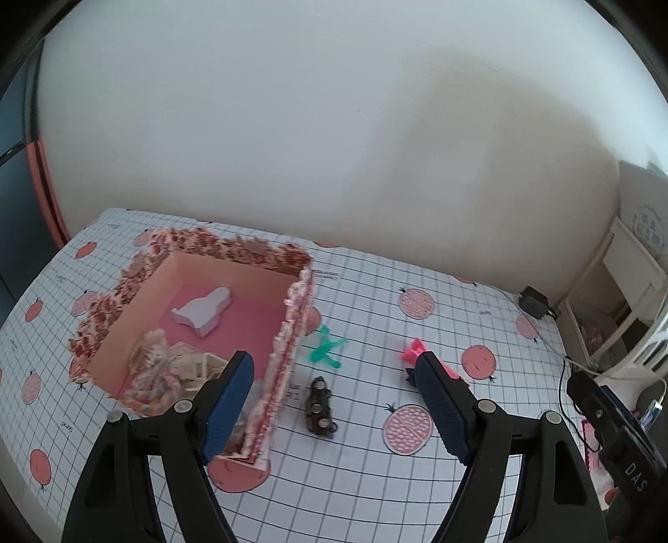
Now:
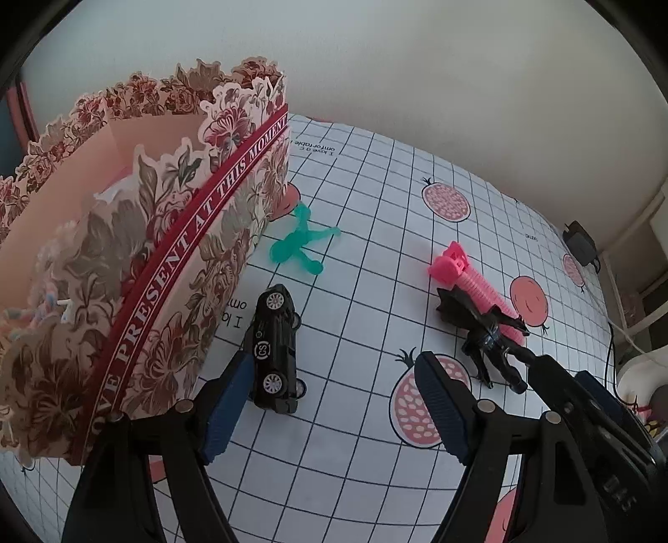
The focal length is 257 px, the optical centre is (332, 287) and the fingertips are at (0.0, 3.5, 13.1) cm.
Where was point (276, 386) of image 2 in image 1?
[325, 424]
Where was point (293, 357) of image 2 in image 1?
[330, 411]
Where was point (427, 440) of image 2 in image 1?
[407, 451]
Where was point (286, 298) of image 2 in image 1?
[324, 382]
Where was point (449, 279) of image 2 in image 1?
[413, 361]
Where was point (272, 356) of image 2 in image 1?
[323, 411]
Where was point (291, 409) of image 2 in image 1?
[331, 437]
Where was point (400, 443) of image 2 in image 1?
[391, 453]
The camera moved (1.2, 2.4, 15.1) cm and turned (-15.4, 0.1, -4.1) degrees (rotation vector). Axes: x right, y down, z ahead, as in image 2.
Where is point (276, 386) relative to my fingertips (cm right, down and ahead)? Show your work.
In image 1: (325, 424)
Lens distortion: large, but it mostly cancels out here
Without the rotation = (325, 424) rotated by (15.4, -0.1, 4.1) degrees = (319, 344)
Disparity in x = 319 - 276 = 43 px
Pixels from centre = 319 - 332 = -13 px
Depth = (focal length * move right - pixels from centre * move ahead) / disparity = (257 * 1.2 - (-13) * 15.1) / 43 = (308.4 - (-196.3)) / 43 = 504.7 / 43 = 11.7 cm
Right of the camera ≈ -2.8 cm
Down from the camera ≈ 4.9 cm
Offset = (right, down, depth) - fingertips = (-2.8, 4.9, 11.7) - (0.0, 3.5, 13.1) = (-2.8, 1.4, -1.4) cm
Between the fingers? maybe
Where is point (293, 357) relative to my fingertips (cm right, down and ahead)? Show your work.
In image 1: (330, 411)
Lens distortion: small
Without the rotation = (330, 411) rotated by (15.4, -0.1, 4.1) degrees = (324, 334)
Disparity in x = 324 - 293 = 31 px
Pixels from centre = 324 - 332 = -8 px
Depth = (focal length * move right - pixels from centre * move ahead) / disparity = (257 * 1.2 - (-8) * 15.1) / 31 = (308.4 - (-120.8)) / 31 = 429.2 / 31 = 13.8 cm
Right of the camera ≈ -2.2 cm
Down from the camera ≈ 3.9 cm
Offset = (right, down, depth) - fingertips = (-2.2, 3.9, 13.8) - (0.0, 3.5, 13.1) = (-2.2, 0.4, 0.7) cm
Between the fingers? maybe
